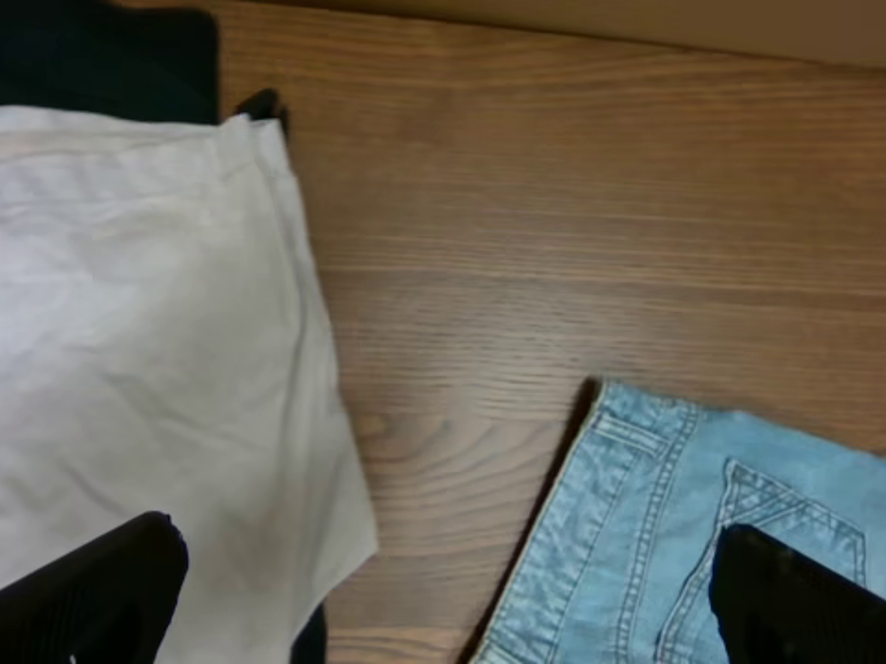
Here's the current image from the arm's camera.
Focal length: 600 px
Q: Would telling the robot to swing its gripper rightward in the camera frame send it toward it or away from it, with respect to the denim @ (682, 469)?
A: toward it
Q: Would a small leftward shift of the gripper, as seen by the wrist camera, take it toward or away from the denim @ (682, 469)?
A: away from
